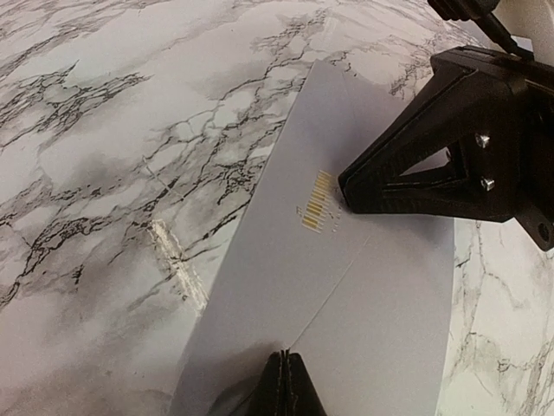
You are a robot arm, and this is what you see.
<question>Need depth of pixel column 392, row 250 from the camera. Tell me briefly.</question>
<answer>Pixel column 392, row 250 appears at a camera distance of 13.2 cm.</answer>
<question>Is pixel column 434, row 218 located more distant from the camera compared to pixel column 183, row 331?</question>
<answer>yes</answer>
<question>Measure the straight-line distance from pixel column 434, row 218 to pixel column 532, row 211. Tell me briefly.</question>
<answer>The 3D distance between pixel column 434, row 218 and pixel column 532, row 211 comes to 6.1 cm.</answer>
